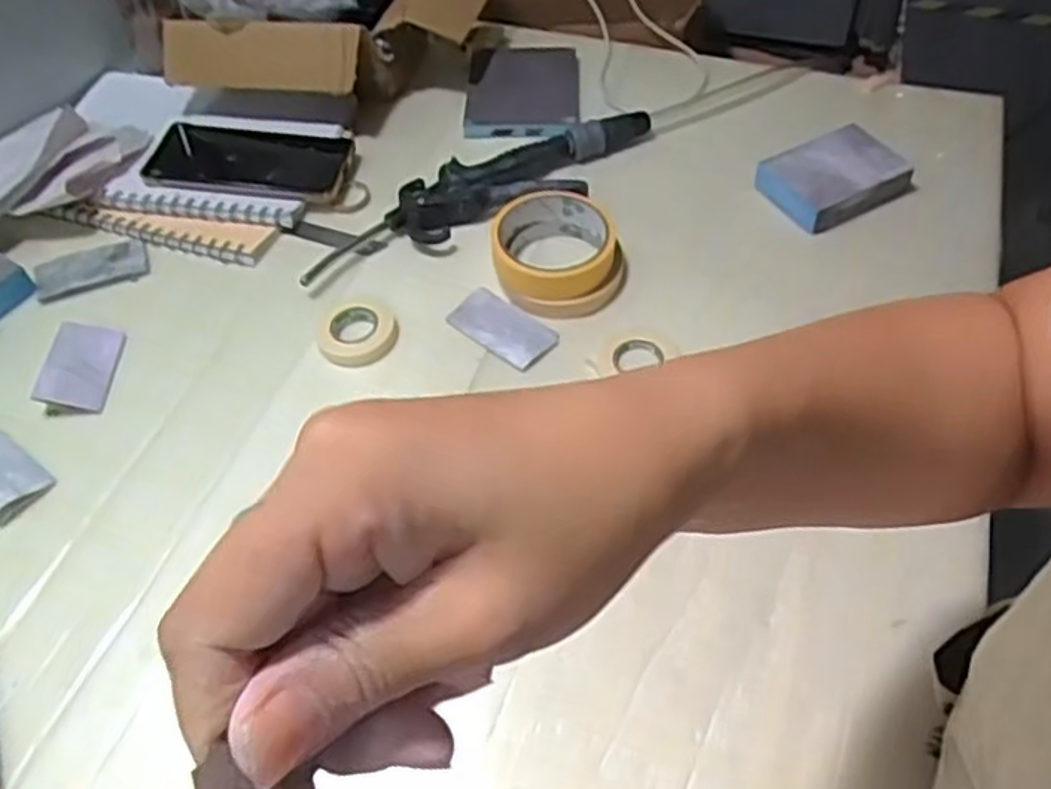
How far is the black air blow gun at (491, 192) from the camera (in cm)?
68.9
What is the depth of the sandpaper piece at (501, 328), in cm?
61.9
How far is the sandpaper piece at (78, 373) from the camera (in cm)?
60.0
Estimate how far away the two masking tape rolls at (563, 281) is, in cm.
62.8
